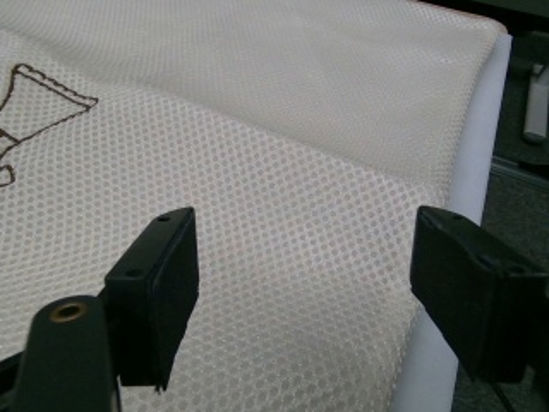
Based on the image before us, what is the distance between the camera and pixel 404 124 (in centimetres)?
25.0

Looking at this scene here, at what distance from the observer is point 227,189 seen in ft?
0.630

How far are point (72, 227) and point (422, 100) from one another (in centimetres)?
23.4

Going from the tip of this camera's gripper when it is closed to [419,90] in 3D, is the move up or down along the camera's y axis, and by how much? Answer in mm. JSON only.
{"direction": "up", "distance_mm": 90}

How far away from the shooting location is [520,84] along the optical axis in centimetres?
154.4

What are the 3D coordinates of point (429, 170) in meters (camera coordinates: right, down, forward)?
(0.092, -0.021, 0.220)

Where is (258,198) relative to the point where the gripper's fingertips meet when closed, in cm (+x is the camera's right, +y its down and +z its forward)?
(-1.7, -1.0, 7.7)

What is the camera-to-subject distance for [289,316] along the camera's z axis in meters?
0.155

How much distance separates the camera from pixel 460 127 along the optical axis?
243 mm

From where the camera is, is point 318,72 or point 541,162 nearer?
point 318,72

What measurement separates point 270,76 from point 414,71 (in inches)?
4.34

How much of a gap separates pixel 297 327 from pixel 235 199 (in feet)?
0.229

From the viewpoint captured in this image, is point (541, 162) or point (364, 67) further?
point (541, 162)

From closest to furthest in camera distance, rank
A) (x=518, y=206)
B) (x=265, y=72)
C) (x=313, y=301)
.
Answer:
(x=313, y=301) < (x=265, y=72) < (x=518, y=206)

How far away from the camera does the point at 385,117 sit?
254mm

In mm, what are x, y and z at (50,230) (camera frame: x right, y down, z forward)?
(-106, 12, 176)

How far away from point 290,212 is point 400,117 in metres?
0.121

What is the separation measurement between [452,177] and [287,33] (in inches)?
6.69

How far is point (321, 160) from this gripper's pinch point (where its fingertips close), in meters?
0.094

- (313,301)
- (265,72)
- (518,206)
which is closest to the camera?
(313,301)

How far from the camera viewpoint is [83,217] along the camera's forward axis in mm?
182

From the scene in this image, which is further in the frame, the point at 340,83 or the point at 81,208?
the point at 340,83

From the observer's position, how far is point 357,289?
166 mm

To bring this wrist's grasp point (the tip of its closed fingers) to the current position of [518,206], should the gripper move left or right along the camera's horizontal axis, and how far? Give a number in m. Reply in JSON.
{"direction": "right", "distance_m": 0.769}

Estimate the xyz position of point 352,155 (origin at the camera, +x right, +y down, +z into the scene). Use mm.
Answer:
(48, -31, 228)

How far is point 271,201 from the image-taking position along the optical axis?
188 millimetres

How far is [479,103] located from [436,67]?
4.4 cm
